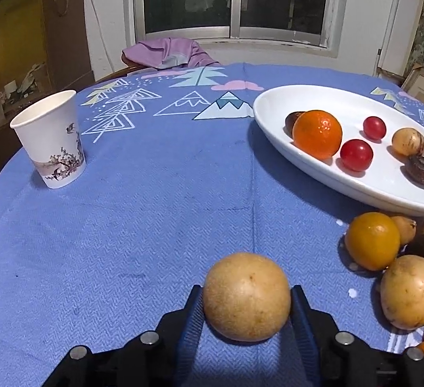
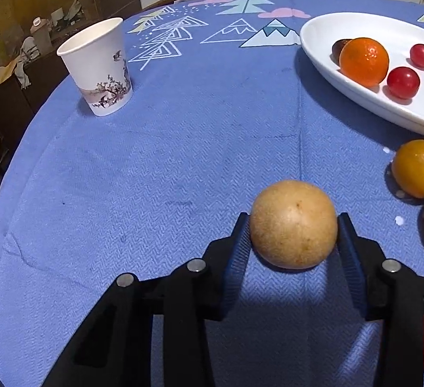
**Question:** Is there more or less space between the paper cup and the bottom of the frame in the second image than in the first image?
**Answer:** more

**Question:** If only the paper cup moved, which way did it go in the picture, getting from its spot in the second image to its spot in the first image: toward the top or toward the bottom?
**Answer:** toward the bottom

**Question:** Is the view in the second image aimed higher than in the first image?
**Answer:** no

